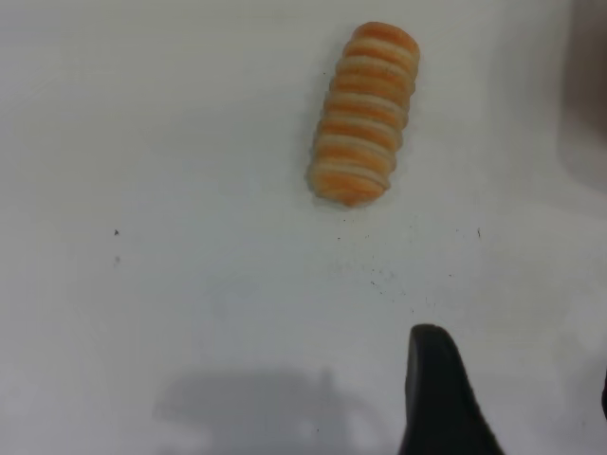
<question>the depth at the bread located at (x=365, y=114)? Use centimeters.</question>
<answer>around 42.6 cm</answer>
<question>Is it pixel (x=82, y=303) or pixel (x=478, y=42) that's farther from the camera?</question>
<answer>pixel (x=478, y=42)</answer>
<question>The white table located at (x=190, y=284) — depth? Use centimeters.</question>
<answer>around 42.5 cm</answer>
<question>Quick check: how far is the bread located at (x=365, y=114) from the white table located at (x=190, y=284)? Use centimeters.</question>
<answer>around 17.9 cm</answer>
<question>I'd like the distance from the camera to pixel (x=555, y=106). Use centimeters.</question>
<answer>around 47.5 cm</answer>
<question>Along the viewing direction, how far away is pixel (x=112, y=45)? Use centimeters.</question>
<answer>around 46.9 cm</answer>
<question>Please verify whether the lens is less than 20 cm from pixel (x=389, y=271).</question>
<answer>no</answer>
